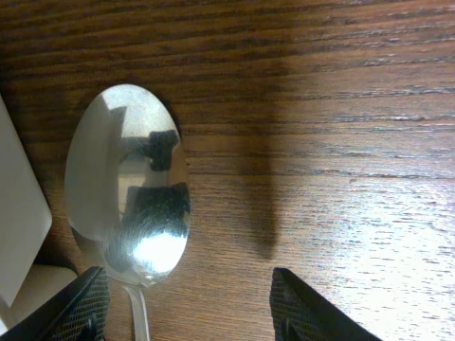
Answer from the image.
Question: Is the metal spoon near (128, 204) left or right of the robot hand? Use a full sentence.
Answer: With respect to the fingers, the metal spoon near (128, 204) is located on the left.

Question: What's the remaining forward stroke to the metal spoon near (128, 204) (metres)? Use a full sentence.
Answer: Only counting the approach direction, the metal spoon near (128, 204) is forward of the fingertip plane by 0.013 metres.

